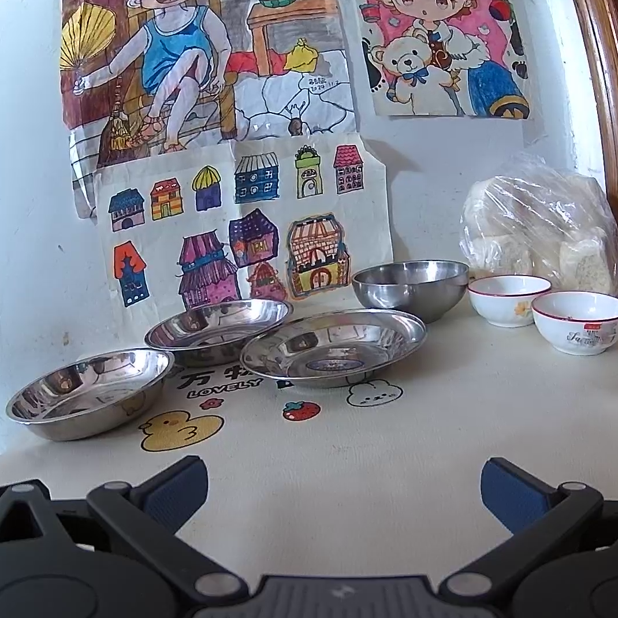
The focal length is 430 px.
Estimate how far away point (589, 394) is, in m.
0.26
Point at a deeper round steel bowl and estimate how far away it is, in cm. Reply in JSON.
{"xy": [412, 289], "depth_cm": 39.8}
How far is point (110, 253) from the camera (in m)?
0.48
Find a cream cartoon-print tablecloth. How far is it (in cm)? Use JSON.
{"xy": [513, 418], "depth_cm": 25.4}
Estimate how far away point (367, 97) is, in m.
0.49
